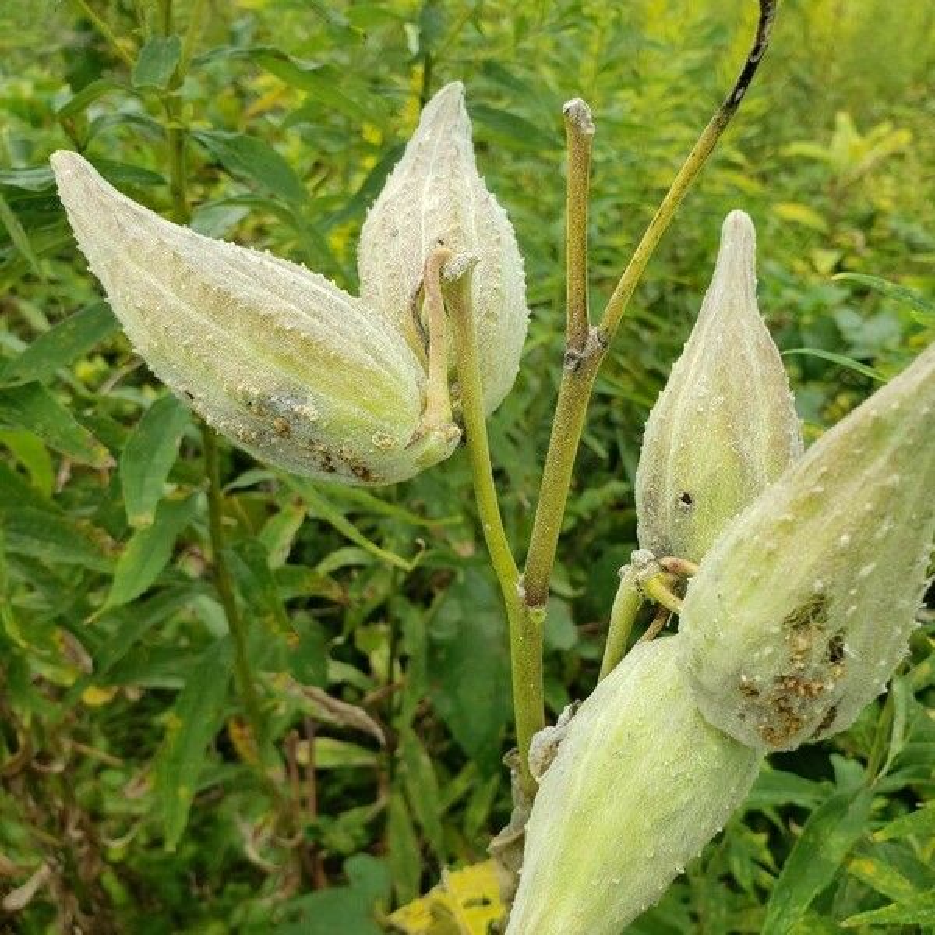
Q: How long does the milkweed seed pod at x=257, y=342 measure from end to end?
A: 101 mm
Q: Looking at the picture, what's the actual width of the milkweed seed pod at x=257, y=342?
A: 37 mm
